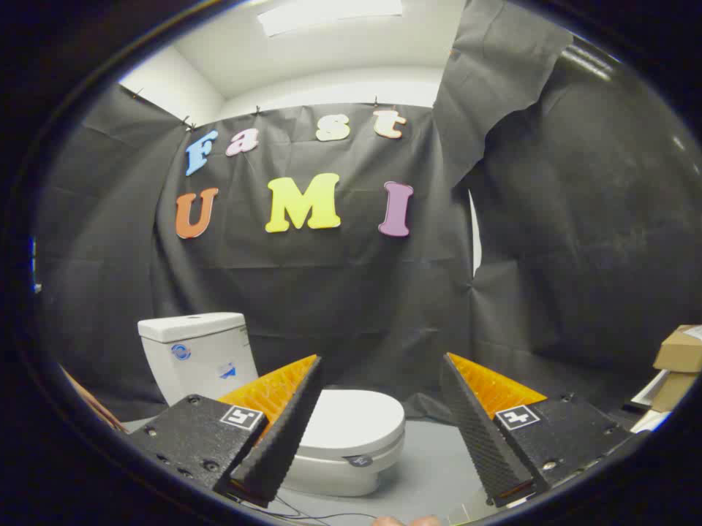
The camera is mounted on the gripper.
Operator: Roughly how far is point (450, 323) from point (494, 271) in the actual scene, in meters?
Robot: 0.404
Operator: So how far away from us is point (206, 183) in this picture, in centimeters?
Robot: 119.8
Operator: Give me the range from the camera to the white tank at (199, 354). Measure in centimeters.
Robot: 46.3
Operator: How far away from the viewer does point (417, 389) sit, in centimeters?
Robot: 108.0
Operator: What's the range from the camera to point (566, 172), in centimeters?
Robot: 36.1
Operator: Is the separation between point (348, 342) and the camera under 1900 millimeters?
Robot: yes
